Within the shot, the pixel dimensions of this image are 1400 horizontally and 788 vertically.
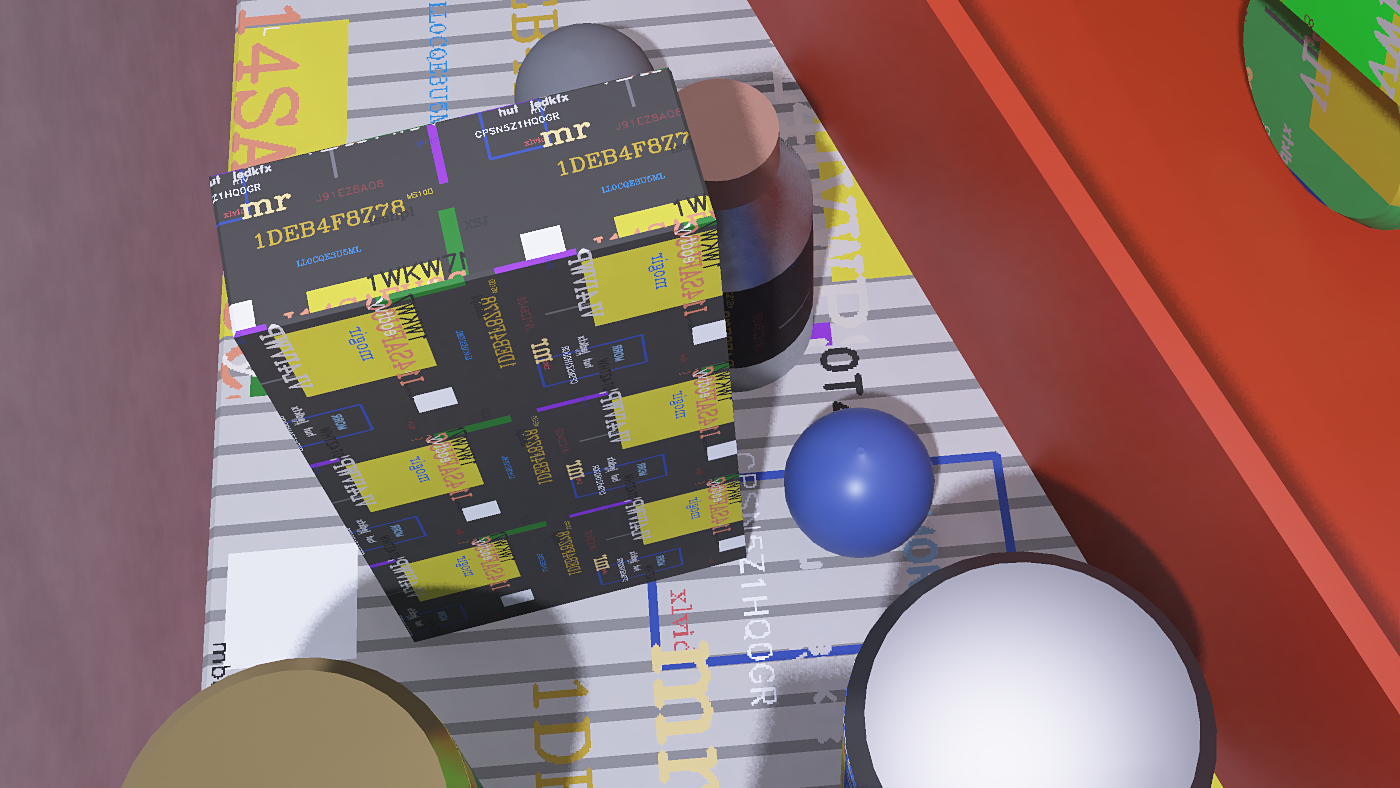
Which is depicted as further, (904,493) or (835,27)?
(835,27)

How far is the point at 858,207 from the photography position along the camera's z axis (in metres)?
0.55

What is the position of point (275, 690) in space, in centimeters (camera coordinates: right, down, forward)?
(-8.7, 6.1, 37.9)

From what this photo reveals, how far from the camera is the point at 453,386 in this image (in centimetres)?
37.9

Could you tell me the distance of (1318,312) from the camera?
524 mm

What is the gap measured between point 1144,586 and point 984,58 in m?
0.14

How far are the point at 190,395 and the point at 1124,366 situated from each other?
0.95m

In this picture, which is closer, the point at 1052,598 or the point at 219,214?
the point at 219,214

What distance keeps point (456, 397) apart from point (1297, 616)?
17.9cm

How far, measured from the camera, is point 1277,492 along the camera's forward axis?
37.5 cm

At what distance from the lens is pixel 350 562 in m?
0.51

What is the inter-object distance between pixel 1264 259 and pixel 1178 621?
0.440 ft

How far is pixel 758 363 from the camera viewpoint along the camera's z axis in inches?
20.19

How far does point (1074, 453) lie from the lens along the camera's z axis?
18.51 inches

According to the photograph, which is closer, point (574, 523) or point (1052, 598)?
point (1052, 598)

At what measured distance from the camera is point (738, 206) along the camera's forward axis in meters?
0.46

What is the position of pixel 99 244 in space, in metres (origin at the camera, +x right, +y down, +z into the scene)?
(-0.356, -0.089, 1.096)
